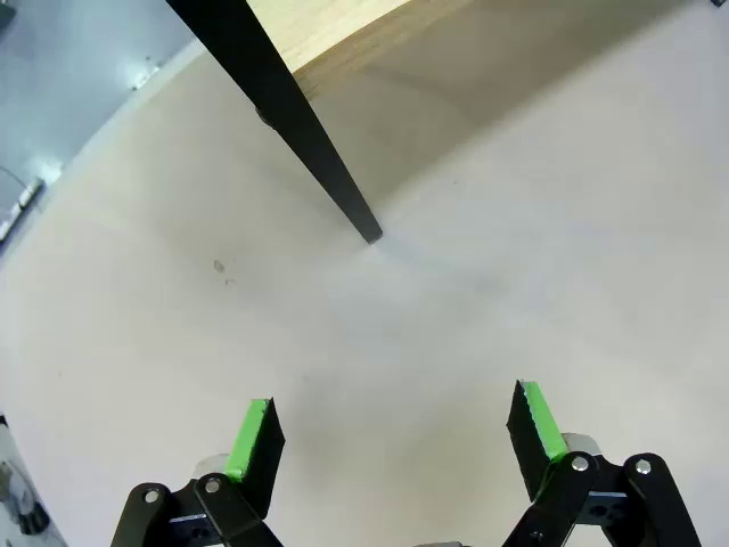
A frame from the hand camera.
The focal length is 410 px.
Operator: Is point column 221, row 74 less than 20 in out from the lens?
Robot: Yes
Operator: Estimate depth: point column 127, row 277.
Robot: Roughly 270 mm
